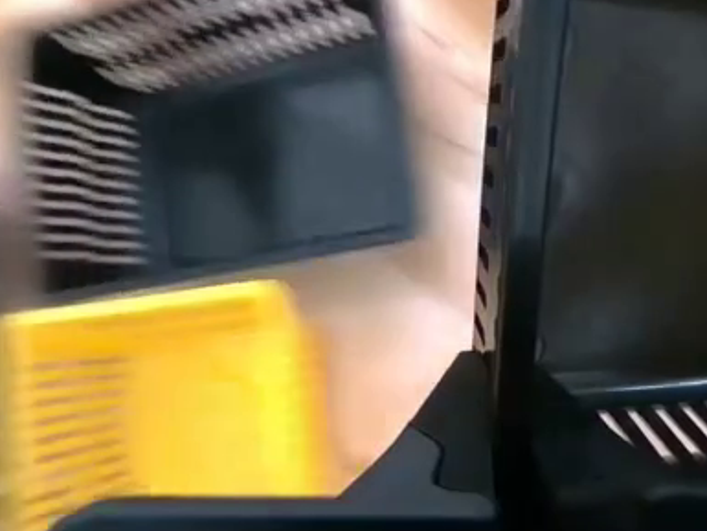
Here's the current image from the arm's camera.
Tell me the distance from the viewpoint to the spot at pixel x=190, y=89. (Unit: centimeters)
Approximately 29.8 centimeters.
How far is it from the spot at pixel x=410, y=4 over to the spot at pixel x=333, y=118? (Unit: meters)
approx 0.061 meters
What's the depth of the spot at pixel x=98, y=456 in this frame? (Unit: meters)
Looks like 0.260 meters.
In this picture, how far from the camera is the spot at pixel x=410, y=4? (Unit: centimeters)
The depth is 26.6 centimeters.
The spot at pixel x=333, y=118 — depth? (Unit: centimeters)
Approximately 27.1 centimeters.
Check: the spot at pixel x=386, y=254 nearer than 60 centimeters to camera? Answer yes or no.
yes
